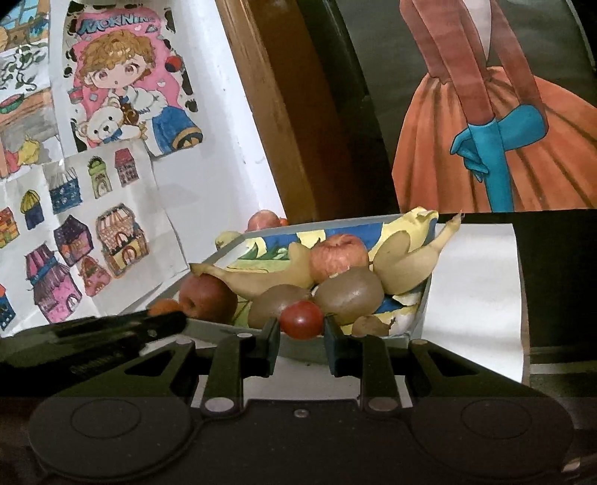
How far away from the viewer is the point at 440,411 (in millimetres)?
49

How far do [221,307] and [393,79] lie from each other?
60.1 centimetres

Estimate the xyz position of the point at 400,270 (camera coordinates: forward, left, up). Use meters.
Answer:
(0.225, -0.084, -0.011)

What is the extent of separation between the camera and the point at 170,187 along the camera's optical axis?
45.3 cm

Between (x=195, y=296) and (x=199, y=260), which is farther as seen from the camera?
(x=199, y=260)

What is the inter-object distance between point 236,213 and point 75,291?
361mm

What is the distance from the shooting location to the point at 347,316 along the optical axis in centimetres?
23.6

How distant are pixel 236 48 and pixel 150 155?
286 millimetres

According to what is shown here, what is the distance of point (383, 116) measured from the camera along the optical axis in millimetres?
587

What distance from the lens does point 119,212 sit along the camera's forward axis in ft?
1.232

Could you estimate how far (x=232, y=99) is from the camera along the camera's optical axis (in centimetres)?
52.6

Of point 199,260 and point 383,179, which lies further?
point 383,179

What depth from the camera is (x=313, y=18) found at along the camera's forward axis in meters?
0.516

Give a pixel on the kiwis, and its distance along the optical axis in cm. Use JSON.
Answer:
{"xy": [349, 295], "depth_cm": 23.5}

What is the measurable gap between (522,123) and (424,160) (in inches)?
10.64

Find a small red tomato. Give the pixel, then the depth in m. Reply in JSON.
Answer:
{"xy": [301, 319], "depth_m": 0.138}

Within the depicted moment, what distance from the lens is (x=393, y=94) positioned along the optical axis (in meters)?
0.546

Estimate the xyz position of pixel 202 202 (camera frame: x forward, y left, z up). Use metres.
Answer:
(0.509, 0.191, 0.105)

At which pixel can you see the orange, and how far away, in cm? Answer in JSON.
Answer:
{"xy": [164, 306], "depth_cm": 20.6}
